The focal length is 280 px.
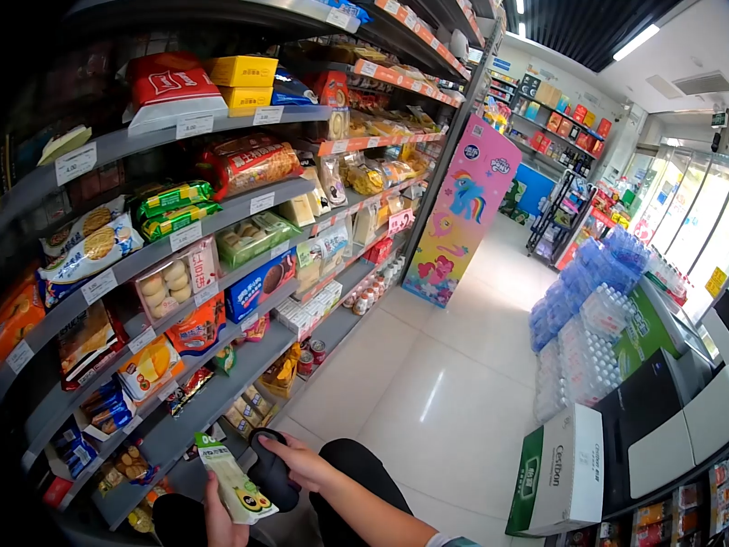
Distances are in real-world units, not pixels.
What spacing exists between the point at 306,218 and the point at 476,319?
4.962 ft

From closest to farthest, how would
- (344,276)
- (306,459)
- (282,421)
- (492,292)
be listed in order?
1. (306,459)
2. (282,421)
3. (344,276)
4. (492,292)

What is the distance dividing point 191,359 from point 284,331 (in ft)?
1.33

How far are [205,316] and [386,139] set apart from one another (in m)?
0.62

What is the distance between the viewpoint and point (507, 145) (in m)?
1.11

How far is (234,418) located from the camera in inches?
27.72

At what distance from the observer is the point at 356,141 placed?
593mm

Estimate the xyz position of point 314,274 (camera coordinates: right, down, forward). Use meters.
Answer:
(-0.146, 0.002, 0.810)

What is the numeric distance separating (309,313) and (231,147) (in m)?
0.58

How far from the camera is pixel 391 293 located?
1.73 m

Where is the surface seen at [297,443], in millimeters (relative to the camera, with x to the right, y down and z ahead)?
(-123, 284, 402)

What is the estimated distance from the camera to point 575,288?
137.3 cm

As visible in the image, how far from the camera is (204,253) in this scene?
1.296ft

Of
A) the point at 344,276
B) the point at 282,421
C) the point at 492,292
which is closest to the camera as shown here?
the point at 282,421

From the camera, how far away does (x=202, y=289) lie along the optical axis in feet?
1.33

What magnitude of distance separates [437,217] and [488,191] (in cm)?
31.2

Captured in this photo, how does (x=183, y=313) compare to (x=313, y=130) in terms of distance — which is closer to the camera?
(x=183, y=313)

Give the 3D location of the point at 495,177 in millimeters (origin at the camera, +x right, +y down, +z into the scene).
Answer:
(634, -481, 1215)

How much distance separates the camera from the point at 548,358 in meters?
1.40

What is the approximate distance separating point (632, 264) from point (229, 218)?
1844 millimetres

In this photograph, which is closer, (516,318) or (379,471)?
(379,471)

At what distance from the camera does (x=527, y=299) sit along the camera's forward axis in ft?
7.05

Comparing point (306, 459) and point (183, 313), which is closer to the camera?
point (306, 459)
